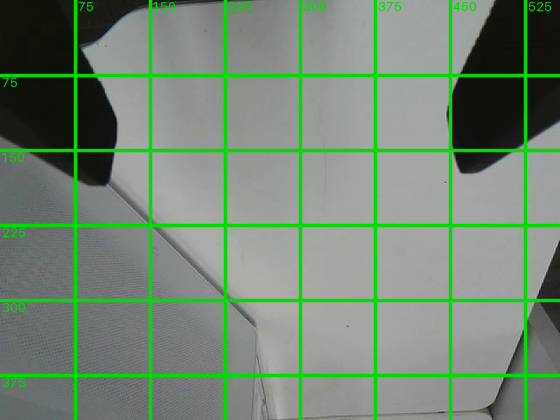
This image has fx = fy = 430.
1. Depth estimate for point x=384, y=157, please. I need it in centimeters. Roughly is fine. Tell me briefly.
Close to 40 centimeters.
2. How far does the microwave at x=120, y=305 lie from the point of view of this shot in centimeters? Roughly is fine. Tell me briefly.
Its depth is about 35 centimeters.
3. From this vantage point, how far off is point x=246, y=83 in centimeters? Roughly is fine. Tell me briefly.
Around 36 centimeters.
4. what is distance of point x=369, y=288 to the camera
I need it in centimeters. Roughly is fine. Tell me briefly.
52 centimeters, roughly.
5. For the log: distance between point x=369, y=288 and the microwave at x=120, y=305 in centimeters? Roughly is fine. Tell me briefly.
roughly 29 centimeters
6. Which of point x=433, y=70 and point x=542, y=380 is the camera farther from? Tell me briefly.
Point x=542, y=380, I'd say.
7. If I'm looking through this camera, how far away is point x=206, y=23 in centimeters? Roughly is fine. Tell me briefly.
Roughly 33 centimeters from the viewpoint.
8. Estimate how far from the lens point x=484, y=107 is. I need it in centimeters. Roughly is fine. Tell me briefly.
I'd estimate 10 centimeters.
